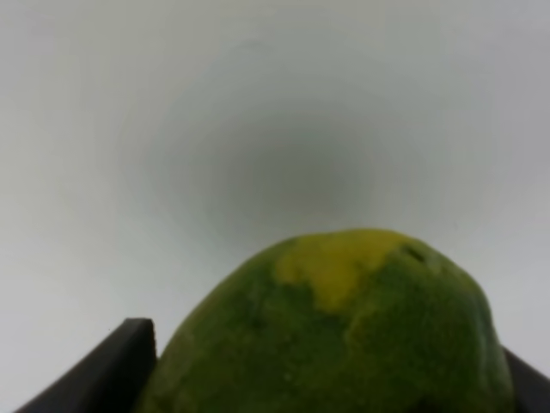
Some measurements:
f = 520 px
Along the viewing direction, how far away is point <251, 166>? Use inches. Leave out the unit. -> 6.3
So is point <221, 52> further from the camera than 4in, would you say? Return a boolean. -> true
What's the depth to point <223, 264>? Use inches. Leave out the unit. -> 6.7
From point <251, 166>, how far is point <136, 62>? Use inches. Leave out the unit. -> 1.8
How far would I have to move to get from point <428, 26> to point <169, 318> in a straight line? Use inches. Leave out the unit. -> 4.8
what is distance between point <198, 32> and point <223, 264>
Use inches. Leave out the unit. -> 2.8
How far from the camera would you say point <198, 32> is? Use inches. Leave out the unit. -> 5.8
